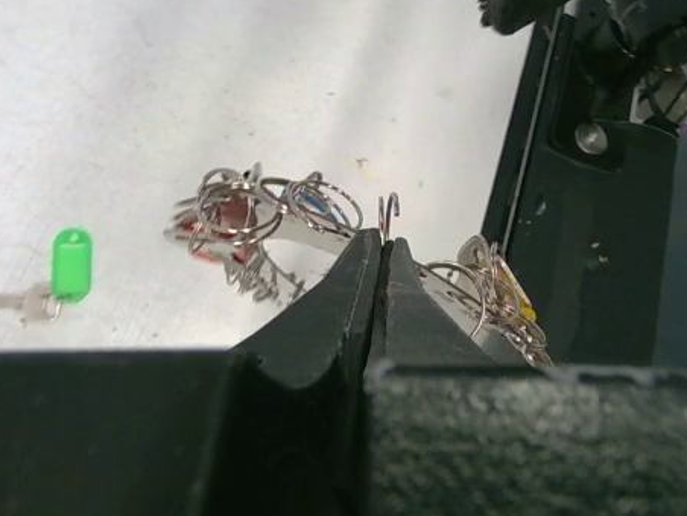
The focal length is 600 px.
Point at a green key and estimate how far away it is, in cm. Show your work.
Location: (72, 277)
Opposite edges: (70, 302), (73, 229)
Span in pixels = √((73 - 70)² + (302 - 229)²) = 73 px
True span ≈ 4.8 cm
Distance = focal length · true span / span in pixels = 600 · 4.8 / 73 = 39.5 cm
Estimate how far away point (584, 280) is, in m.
0.48
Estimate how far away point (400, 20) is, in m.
0.52
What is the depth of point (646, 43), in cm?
45.6
